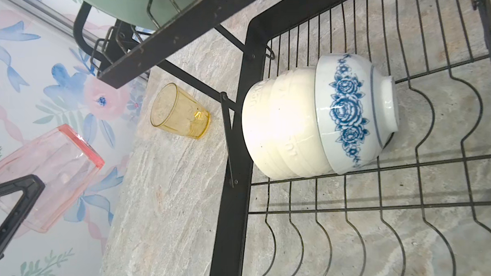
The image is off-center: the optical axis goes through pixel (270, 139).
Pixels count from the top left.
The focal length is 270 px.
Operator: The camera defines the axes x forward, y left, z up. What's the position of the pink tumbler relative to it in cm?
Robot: [29.1, 20.3, -1.1]
